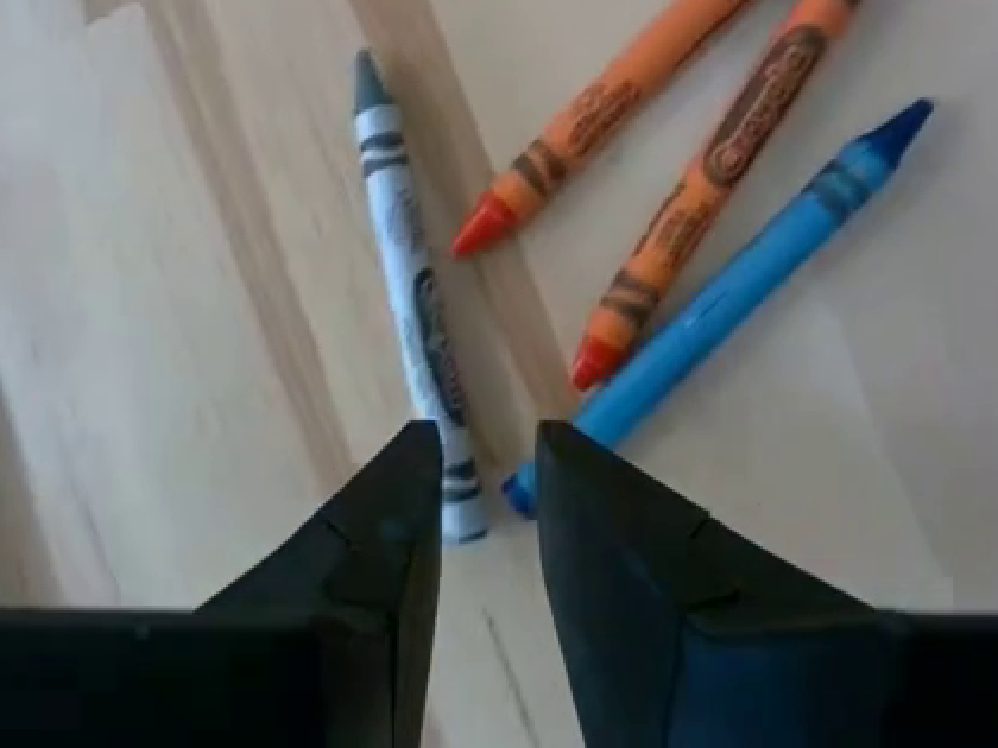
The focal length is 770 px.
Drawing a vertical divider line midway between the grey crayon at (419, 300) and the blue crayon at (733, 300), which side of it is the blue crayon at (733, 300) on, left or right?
right
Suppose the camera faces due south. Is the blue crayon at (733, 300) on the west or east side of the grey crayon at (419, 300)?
west
